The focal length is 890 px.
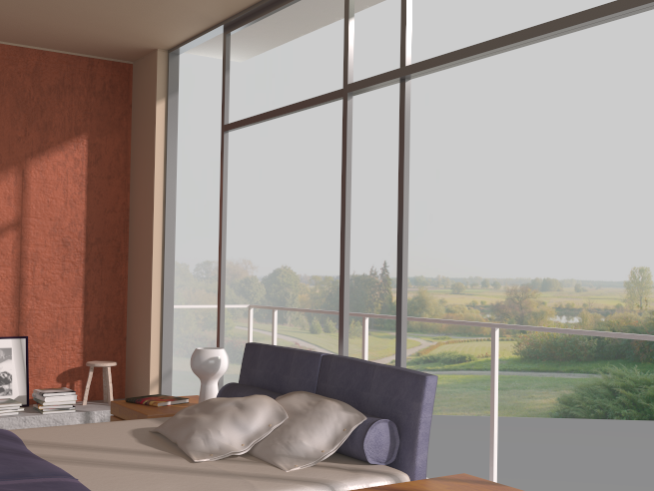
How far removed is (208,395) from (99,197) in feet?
9.81

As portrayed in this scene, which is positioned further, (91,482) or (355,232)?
(355,232)

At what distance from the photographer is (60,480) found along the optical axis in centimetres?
327

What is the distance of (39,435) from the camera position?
14.0ft

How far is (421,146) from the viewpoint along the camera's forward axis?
2388 centimetres

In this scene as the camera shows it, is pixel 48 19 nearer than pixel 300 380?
No

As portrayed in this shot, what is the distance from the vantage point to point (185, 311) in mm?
24646

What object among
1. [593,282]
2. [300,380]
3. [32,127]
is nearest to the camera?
[300,380]

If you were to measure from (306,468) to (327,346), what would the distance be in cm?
2061

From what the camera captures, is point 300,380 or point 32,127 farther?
point 32,127

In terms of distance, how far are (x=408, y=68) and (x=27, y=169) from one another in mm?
3987

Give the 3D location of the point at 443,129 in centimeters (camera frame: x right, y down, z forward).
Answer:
(316, -315, 2382)

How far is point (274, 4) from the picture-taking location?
587 cm

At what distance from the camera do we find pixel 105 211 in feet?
25.0

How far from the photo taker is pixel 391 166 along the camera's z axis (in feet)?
78.7

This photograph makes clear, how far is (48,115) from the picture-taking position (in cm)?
740

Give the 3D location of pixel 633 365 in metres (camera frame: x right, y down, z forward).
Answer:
(8.09, 3.18, 22.87)

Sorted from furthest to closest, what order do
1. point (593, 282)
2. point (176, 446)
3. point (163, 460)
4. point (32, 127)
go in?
point (593, 282) → point (32, 127) → point (176, 446) → point (163, 460)

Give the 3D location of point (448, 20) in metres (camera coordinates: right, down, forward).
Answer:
(3.31, -6.11, 23.90)

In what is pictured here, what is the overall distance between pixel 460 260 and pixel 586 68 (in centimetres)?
616

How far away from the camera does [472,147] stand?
77.7 ft

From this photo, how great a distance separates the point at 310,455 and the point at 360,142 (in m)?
20.9

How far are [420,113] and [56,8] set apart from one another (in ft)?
60.0
